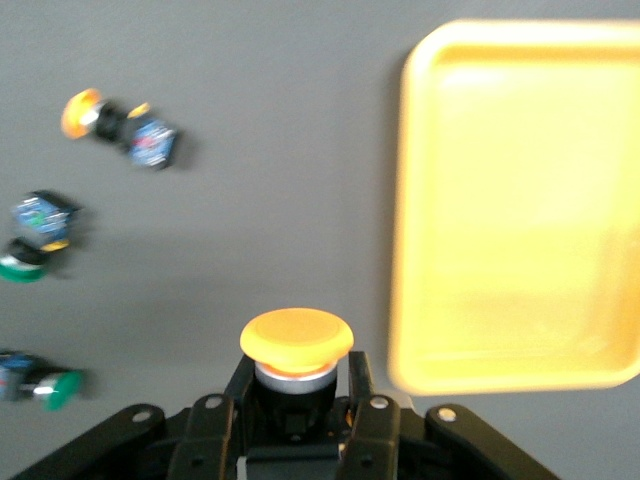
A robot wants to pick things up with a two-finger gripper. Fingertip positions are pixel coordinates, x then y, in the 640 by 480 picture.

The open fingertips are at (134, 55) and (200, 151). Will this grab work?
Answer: No

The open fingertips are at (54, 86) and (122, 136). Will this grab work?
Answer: No

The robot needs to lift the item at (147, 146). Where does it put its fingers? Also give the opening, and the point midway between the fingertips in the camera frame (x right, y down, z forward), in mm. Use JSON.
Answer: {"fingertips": [[96, 83], [166, 175]], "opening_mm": 90, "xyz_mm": [-162, -94, 327]}

